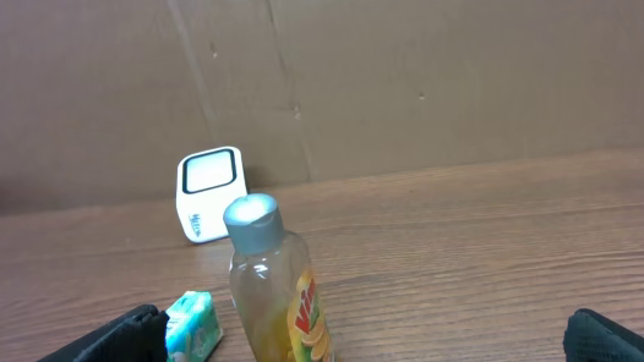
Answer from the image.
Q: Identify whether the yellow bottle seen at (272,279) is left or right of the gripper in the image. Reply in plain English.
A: Measured against the claw, the yellow bottle seen at (272,279) lies left.
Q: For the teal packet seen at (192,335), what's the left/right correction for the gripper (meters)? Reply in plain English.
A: For the fingers to line up with the teal packet seen at (192,335), the hand should shift 0.150 m to the left.
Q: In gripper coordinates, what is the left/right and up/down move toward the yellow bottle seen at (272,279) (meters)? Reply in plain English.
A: Aligning the claw with the yellow bottle seen at (272,279) in the gripper frame takes 0.060 m to the left and 0.075 m down.
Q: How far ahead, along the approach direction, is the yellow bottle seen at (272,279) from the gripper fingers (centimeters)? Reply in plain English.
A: Along the tool axis, the yellow bottle seen at (272,279) sits beyond the tool tip by 11.2 cm.
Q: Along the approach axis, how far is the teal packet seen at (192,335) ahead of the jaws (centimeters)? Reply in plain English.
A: Along the gripper's pointing direction, the teal packet seen at (192,335) lies ahead of the fingertips by 16.7 cm.
